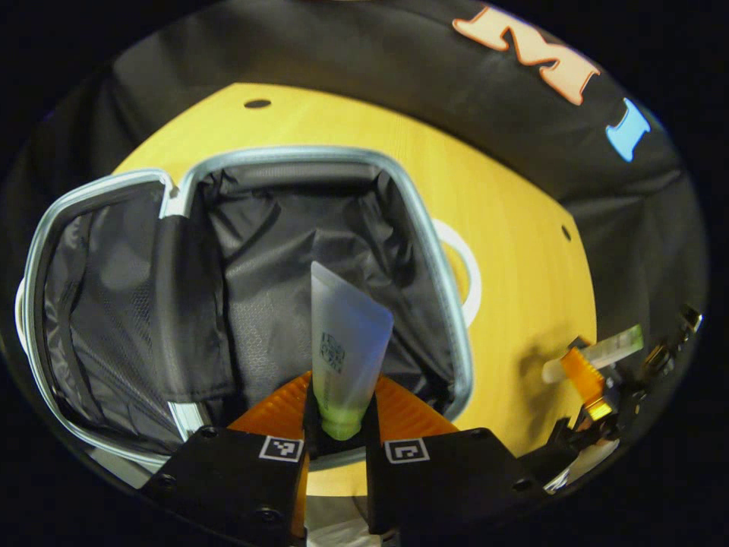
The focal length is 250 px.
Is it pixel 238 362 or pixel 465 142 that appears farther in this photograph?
pixel 465 142

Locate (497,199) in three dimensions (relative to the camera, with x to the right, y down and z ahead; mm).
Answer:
(287, -179, 442)

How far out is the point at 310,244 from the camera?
24.3 centimetres

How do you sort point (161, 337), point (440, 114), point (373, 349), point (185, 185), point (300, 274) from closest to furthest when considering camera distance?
point (373, 349) → point (161, 337) → point (185, 185) → point (300, 274) → point (440, 114)

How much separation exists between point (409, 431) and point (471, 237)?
35.6 cm

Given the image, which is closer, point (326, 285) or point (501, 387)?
point (326, 285)

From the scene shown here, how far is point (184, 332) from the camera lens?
0.423ft

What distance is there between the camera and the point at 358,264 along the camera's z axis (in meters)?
0.255

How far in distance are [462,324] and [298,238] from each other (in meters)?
0.182

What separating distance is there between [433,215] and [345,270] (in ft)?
0.617

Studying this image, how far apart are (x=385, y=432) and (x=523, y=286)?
41.5cm

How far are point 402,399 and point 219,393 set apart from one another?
0.133 meters

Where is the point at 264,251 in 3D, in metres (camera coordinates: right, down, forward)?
(-0.098, -0.025, 0.223)

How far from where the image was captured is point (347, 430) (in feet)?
0.334

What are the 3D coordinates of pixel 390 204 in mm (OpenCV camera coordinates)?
(30, -88, 263)

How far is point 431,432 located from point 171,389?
15.5cm

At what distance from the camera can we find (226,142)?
0.900 feet

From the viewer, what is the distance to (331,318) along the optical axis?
0.078 metres

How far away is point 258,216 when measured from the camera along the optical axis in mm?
235

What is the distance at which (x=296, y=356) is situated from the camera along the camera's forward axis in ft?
0.669

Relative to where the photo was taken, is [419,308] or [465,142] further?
[465,142]

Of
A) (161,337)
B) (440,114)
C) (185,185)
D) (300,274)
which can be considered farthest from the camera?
(440,114)

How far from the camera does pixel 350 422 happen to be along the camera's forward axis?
98mm
